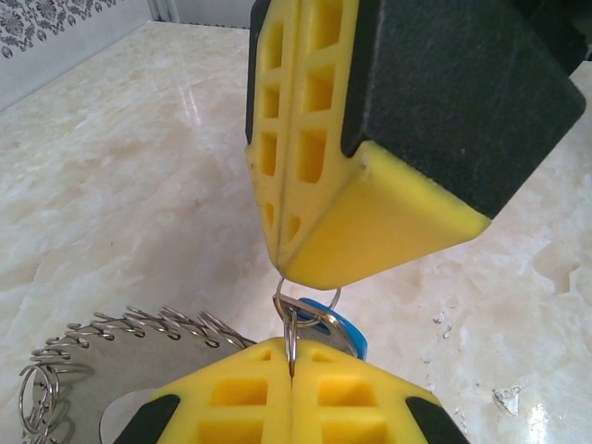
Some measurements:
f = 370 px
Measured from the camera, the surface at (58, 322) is 26 cm away.
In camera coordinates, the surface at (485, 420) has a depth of 20 cm.
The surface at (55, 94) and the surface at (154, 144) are 22 cm apart.
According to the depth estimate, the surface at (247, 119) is 10 cm from the camera.
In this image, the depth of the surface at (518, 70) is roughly 6 cm.
